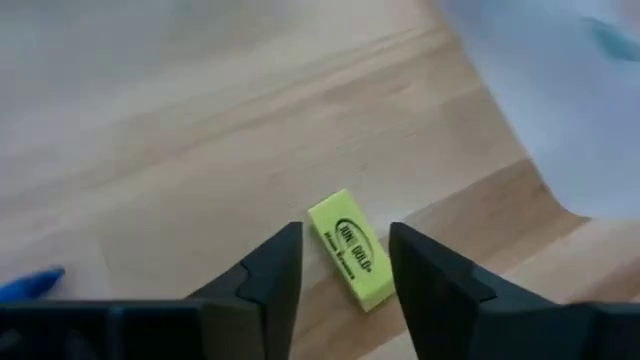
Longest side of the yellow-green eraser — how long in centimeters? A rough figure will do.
Along its longest axis, the yellow-green eraser measures 5cm.

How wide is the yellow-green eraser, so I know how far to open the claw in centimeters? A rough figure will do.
A gripper closing on the yellow-green eraser needs an opening of about 2cm.

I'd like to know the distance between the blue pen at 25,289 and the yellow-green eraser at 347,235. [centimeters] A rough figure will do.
Between the blue pen at 25,289 and the yellow-green eraser at 347,235, the distance is 12cm.

